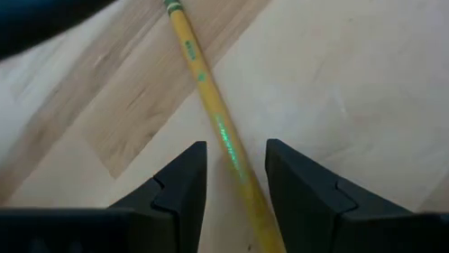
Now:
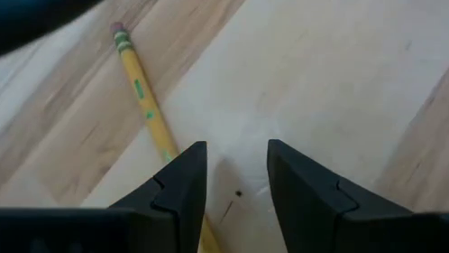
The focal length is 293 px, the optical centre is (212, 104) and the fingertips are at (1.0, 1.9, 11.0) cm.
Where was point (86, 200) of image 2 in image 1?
[131, 164]
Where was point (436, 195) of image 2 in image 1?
out of view
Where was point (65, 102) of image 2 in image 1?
[114, 64]
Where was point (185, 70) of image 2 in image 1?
[238, 33]
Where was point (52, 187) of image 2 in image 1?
[99, 149]
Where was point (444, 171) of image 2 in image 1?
out of view
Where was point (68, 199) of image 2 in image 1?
[114, 162]
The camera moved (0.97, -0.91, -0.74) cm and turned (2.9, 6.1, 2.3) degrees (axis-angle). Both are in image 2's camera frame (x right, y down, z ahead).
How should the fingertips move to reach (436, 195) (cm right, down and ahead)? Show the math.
Same point in image 1: out of view, so can't triangulate
Depth by eye ≈ 9.8 cm
Right of the camera ≈ 7.7 cm
Down from the camera ≈ 3.1 cm
Offset = (right, down, depth) - fingertips = (7.7, 3.1, 9.8) - (1.0, 1.9, 11.0) = (6.7, 1.2, -1.2) cm
Between the fingers? no
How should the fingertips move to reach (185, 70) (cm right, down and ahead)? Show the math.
Same point in image 1: (238, 33)
Lens distortion: small
Without the rotation = (238, 33) rotated by (-2.9, -6.1, -2.3) degrees = (204, 48)
Parallax in y = 48 - 70 = -22 px
Pixels from centre = 48 - 104 = -56 px
Depth = (focal length · move down - pixels from centre · move ahead) / parallax = (293 · (-0.91) - (-56) · (-0.74)) / (-22) = (-266.63 - 41.44) / (-22) = -308.07 / (-22) = 14.0 cm
Right of the camera = (x - centre x) · depth / focal length = (185 - 212) · 14.0 / 293 = -1.3 cm
Down from the camera = (y - centre y) · depth / focal length = (70 - 104) · 14.0 / 293 = -1.6 cm
Offset = (right, down, depth) - fingertips = (-1.3, -1.6, 14.0) - (1.0, 1.9, 11.0) = (-2.3, -3.5, 3.0) cm
Between the fingers? no
